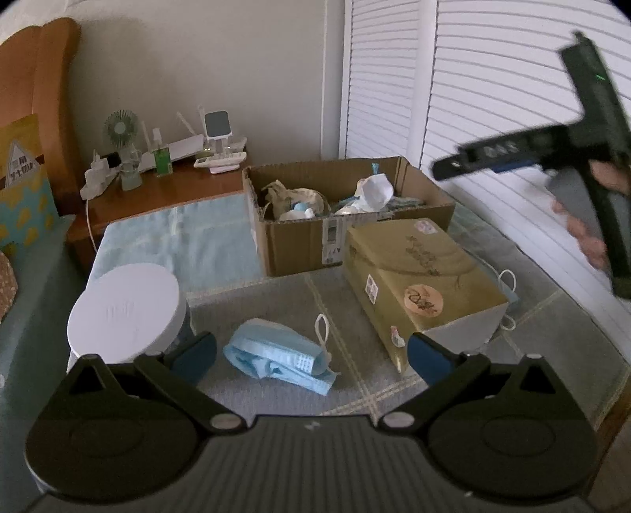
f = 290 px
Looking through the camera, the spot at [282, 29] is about 27 inches away.
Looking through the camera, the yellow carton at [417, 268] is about 9 inches away.
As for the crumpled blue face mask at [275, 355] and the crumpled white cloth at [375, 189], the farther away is the crumpled white cloth.
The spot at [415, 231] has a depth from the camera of 10 inches.
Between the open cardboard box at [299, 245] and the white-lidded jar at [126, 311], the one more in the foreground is the white-lidded jar.
